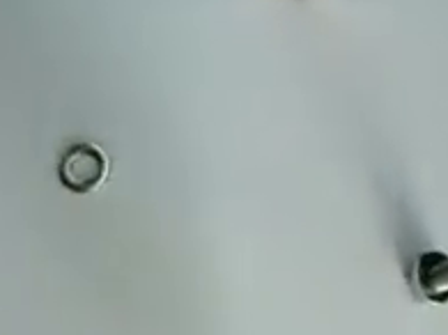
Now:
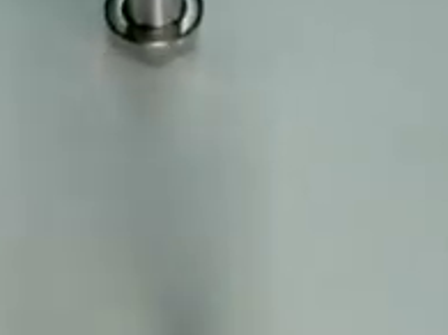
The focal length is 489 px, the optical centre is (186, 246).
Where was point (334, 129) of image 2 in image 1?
[440, 39]
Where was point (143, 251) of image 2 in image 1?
[340, 130]
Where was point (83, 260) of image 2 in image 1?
[295, 142]
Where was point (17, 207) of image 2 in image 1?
[222, 106]
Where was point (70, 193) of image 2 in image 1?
[267, 92]
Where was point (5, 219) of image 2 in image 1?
[213, 117]
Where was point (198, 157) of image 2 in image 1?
[357, 60]
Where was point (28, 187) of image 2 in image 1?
[227, 89]
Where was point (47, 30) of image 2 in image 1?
out of view
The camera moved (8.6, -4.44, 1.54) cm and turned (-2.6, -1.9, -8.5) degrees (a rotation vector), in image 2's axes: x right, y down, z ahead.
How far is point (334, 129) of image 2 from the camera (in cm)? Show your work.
In image 1: (440, 39)
Lens distortion: too large to triangulate
Estimated depth ≈ 17.0 cm
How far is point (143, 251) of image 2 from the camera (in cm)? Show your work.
In image 1: (340, 130)
Lens distortion: too large to triangulate
Estimated depth ≈ 15.9 cm
